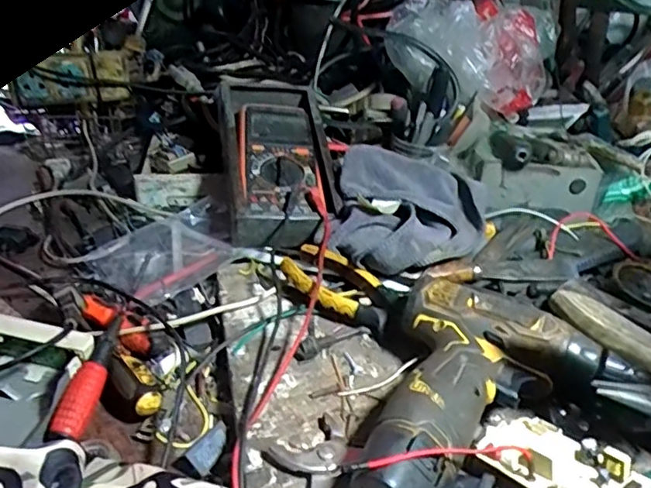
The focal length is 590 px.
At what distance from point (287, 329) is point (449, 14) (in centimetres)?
42.8

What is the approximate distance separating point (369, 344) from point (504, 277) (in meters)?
0.144

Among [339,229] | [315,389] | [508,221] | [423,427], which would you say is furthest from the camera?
[508,221]

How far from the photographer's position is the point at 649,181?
652mm

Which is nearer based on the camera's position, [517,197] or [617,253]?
[617,253]

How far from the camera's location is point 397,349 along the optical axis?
1.523 ft

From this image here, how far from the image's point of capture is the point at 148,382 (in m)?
0.426

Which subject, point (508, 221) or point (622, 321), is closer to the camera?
point (622, 321)

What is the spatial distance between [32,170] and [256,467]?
466 millimetres

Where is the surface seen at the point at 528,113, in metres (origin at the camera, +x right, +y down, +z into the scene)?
(0.258, -0.165, 0.753)

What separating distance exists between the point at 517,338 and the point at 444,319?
51 millimetres

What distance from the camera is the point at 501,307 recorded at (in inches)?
16.88

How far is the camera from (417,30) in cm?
67.0

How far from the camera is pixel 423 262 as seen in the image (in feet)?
1.652

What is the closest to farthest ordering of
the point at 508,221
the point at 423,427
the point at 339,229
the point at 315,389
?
the point at 423,427 < the point at 315,389 < the point at 339,229 < the point at 508,221

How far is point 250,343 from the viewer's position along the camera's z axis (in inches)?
18.32

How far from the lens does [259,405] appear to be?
413mm

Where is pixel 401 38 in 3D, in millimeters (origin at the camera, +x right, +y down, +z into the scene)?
(85, -231, 667)

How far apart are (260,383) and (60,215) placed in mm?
316

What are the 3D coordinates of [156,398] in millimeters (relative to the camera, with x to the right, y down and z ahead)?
(-119, 109, 419)

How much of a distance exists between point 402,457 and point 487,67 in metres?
0.477

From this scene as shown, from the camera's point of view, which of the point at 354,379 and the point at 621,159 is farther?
the point at 621,159

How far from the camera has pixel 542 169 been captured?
0.629m
